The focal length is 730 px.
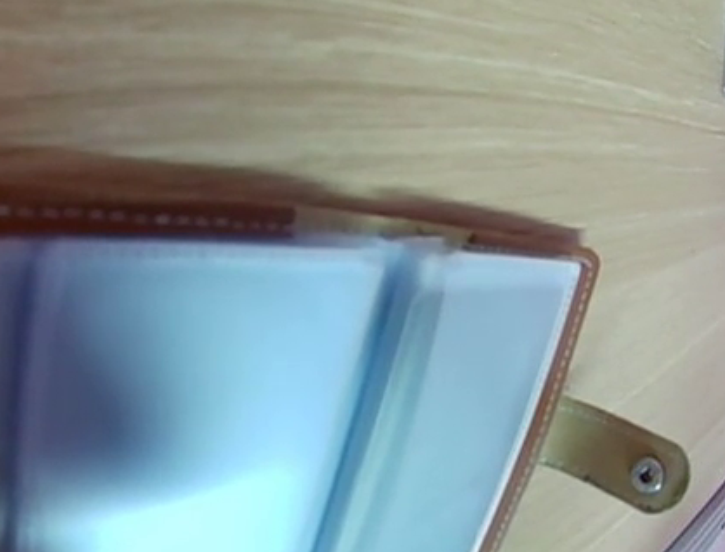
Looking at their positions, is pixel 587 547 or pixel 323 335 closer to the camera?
pixel 323 335

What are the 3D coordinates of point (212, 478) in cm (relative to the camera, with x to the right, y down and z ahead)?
(-2.1, 2.9, 10.0)

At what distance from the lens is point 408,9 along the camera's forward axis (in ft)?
0.366

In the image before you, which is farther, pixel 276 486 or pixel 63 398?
pixel 276 486

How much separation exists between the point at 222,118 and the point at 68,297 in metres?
0.033

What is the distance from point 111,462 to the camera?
0.284 feet

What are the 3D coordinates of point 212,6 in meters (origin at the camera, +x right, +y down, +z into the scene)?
(-0.018, -0.035, 0.087)

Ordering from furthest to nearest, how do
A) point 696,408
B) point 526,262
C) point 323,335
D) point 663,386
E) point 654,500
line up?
point 696,408, point 663,386, point 654,500, point 526,262, point 323,335

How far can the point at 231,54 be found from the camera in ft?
0.302

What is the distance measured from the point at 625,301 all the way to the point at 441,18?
128 mm

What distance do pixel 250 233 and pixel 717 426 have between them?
40.3 cm

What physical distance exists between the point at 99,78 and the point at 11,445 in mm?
45

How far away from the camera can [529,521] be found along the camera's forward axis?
0.225 m

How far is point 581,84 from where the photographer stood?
0.156 m

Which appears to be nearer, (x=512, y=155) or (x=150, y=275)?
(x=150, y=275)

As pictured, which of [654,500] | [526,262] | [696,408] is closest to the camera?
[526,262]

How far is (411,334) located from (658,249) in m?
0.135

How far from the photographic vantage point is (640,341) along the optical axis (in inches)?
9.31

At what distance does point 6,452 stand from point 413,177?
79 millimetres

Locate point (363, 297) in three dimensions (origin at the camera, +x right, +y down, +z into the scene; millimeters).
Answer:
(0, 3, 110)

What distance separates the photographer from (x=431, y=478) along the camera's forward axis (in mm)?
142

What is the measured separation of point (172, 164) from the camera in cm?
9.1

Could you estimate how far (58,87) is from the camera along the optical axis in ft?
0.251
